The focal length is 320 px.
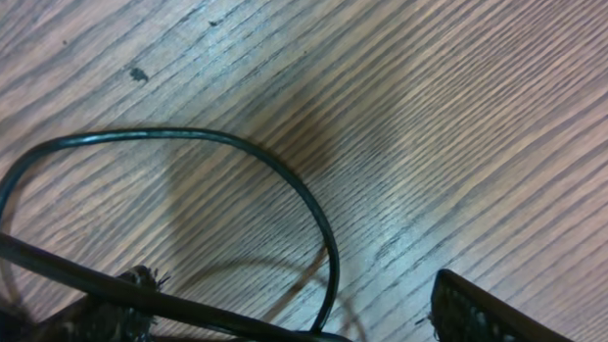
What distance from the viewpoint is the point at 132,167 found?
0.136 meters

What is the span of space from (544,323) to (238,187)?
0.627 ft

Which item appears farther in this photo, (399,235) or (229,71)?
(399,235)

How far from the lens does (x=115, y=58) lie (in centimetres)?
12.5

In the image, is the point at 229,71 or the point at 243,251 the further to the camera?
the point at 243,251

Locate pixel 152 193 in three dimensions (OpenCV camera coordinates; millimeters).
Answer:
(-67, 10, 140)

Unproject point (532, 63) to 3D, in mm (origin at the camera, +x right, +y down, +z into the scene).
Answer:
(105, -49, 145)

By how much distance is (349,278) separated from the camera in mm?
162

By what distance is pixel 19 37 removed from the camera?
11.9 centimetres

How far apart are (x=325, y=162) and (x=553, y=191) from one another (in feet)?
0.395

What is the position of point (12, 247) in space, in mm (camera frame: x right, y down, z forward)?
(-80, 21, 85)

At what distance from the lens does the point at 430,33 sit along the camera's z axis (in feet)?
0.449

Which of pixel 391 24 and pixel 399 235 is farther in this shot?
pixel 399 235

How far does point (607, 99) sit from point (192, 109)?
195 millimetres

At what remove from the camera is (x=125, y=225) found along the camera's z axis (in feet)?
0.466

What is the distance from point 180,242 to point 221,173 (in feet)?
0.126

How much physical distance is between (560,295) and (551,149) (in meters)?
0.087

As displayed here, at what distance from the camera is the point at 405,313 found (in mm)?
171

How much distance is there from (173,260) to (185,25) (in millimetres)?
104

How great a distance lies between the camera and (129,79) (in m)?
0.127

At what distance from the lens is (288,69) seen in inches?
5.26
